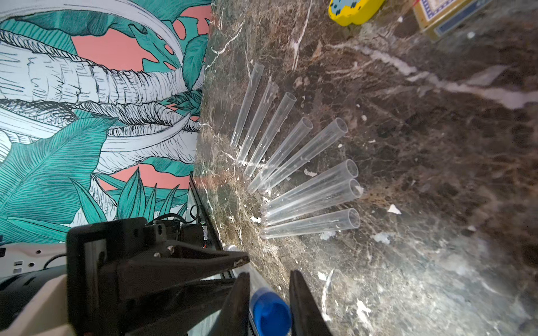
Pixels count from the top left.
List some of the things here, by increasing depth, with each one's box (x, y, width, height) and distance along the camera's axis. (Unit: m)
1. clear plastic tube: [261, 179, 102, 47]; 0.157 m
2. clear plastic tube: [260, 159, 98, 55]; 0.161 m
3. clear plastic tube: [260, 208, 100, 31]; 0.166 m
4. clear plastic tube: [259, 118, 89, 75]; 0.166 m
5. clear plastic tube: [247, 117, 66, 77]; 0.210 m
6. clear plastic tube: [244, 92, 52, 85]; 0.232 m
7. clear plastic tube: [235, 81, 44, 84]; 0.269 m
8. clear plastic tube: [231, 62, 34, 86]; 0.304 m

